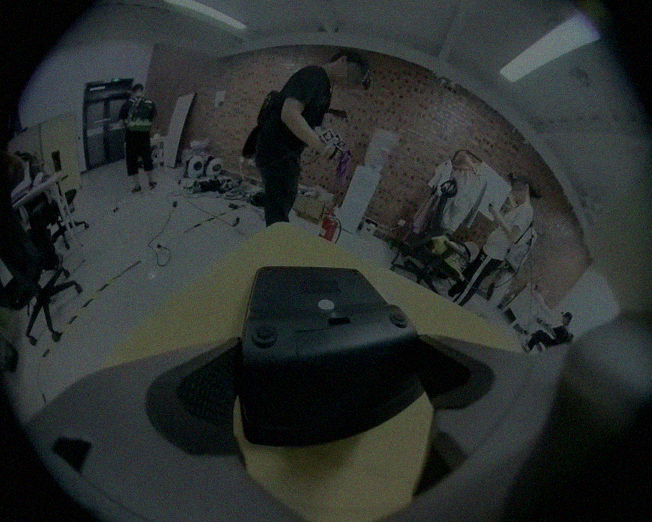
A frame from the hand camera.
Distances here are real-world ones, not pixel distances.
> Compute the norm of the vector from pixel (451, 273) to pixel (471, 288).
They're about 0.29 m apart.
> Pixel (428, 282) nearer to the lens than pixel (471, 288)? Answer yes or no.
No.
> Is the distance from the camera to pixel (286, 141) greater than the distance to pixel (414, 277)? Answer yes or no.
No.
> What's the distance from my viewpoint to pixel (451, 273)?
Approximately 1.27 m.
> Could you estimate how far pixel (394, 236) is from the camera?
2.25 m or so.
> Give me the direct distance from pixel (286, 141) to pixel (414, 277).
Around 1.91 m, point to point.
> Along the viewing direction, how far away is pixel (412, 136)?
Pixel (412, 136) sits about 1.49 m away.
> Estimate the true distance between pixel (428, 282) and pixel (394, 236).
The distance is about 0.91 m.
